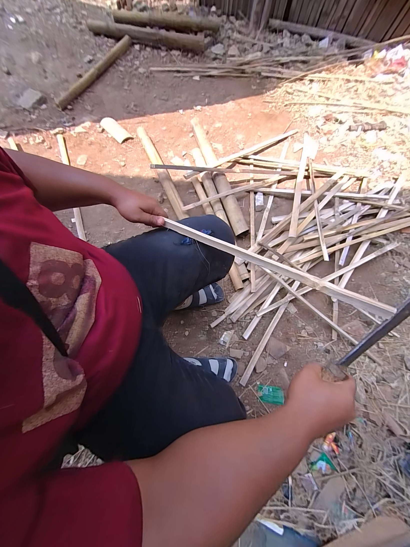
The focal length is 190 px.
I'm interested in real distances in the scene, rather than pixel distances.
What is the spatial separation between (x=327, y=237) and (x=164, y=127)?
111.6 cm

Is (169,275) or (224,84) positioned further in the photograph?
(224,84)

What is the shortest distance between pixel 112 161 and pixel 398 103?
80.40 inches

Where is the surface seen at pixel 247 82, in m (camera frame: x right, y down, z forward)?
(0.319, -1.418, 1.403)

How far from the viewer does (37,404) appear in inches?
6.88

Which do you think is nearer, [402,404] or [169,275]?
[169,275]

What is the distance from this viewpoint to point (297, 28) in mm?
1615

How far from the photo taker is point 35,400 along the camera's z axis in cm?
17.5

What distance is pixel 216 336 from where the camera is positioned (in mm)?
778

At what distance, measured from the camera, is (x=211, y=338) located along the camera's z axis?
30.59 inches

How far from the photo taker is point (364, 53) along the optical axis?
1578mm

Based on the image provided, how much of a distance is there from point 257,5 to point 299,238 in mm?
2130

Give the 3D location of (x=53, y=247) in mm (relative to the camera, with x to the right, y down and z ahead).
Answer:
(-188, -32, 234)

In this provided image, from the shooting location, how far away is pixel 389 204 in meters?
1.01

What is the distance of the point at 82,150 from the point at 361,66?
7.287 feet

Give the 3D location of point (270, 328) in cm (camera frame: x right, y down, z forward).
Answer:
(26.4, 22.3, 76.3)

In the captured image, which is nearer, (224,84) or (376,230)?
(376,230)

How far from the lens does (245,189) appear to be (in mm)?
973

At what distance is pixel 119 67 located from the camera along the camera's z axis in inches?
53.34

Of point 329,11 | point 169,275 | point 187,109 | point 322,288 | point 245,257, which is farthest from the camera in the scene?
point 329,11

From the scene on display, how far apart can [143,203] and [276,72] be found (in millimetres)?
1816

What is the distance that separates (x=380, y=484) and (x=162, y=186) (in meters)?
1.46

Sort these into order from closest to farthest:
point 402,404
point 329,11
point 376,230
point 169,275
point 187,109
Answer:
point 169,275 → point 402,404 → point 376,230 → point 187,109 → point 329,11
